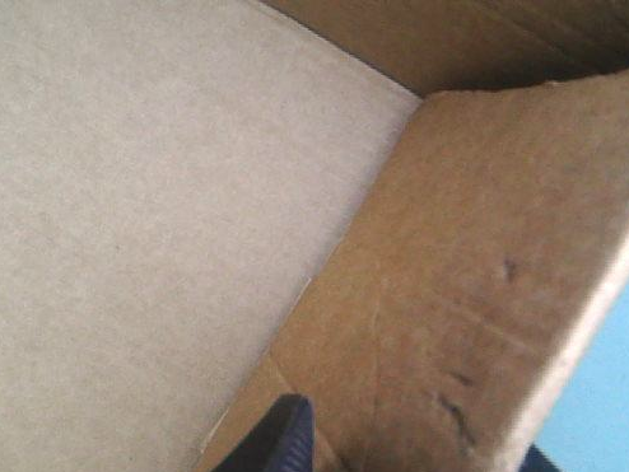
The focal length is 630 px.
- I want to touch the box seen at x=508, y=255. How should I move, in my own frame?
- Shift 0.020 meters to the right, 0.039 meters up and 0.003 meters back.
